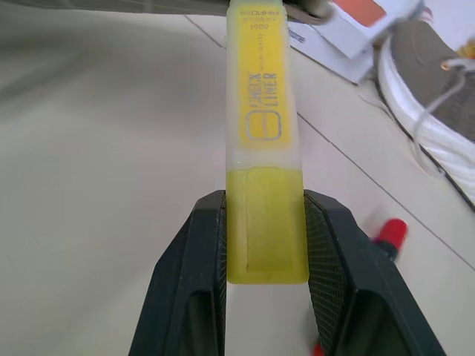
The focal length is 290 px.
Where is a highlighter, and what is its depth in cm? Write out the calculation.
Position in the image: (260, 142)
Opposite edges: (227, 142), (298, 141)
Size in pixels = sqrt((298 - 227)^2 + (142 - 141)^2) = 71 px
Actual size ≈ 2.4 cm
Depth = focal length * actual size / size in pixels = 290 * 2.4 / 71 = 9.8 cm
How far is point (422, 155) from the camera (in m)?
0.305
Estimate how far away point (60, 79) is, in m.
0.178
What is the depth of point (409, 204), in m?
0.262
